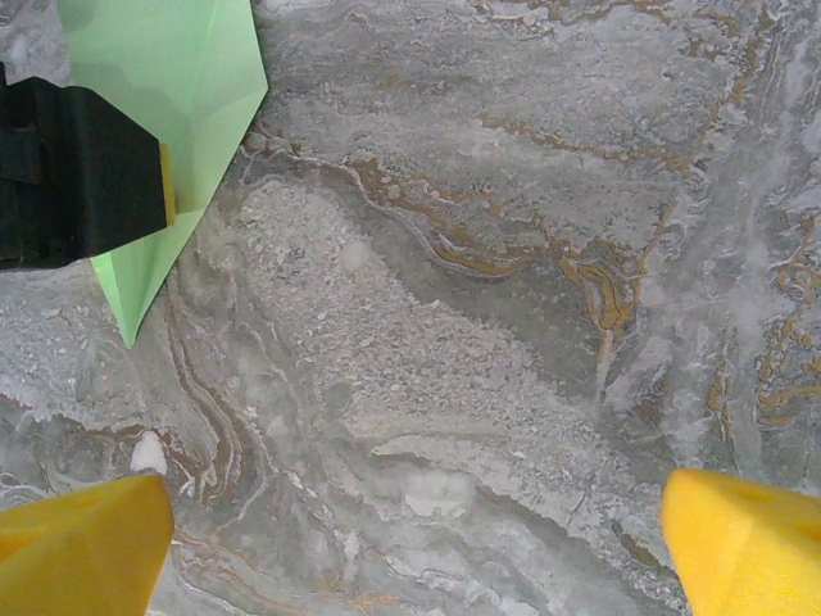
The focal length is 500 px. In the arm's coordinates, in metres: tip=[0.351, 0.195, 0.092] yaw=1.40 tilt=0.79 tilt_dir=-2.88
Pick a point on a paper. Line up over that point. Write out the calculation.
Paper: at (177, 63)
Spot straight below the gripper: (509, 472)
Offset right in the image ≈ -0.158 m
Offset up in the image ≈ 0.202 m
Image right, in the arm's axes = (cos(yaw), sin(yaw)) = (cos(1.40), sin(1.40)) = (0.170, 0.985)
Image up, in the arm's axes = (-sin(yaw), cos(yaw)) = (-0.985, 0.170)
Move = offset right * image right + offset up * image up = -0.158 * (0.170, 0.985) + 0.202 * (-0.985, 0.170) = (-0.226, -0.121) m
Target = tip + move = (0.351, 0.195) + (-0.226, -0.121) = (0.125, 0.074) m
Length of the move = sqrt((-0.226)^2 + (-0.121)^2) = 0.256 m
Already lined up (within 0.02 m)? 0.256 >= 0.02, so no
